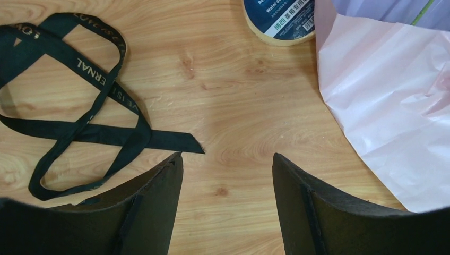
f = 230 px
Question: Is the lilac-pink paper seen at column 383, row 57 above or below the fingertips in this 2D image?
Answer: above

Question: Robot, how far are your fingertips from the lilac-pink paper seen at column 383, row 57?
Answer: 24.2 cm

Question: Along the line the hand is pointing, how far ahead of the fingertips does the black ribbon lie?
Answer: 17.5 cm

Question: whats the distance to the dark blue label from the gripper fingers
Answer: 17.7 cm

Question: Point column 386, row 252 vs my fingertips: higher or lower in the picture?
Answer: lower

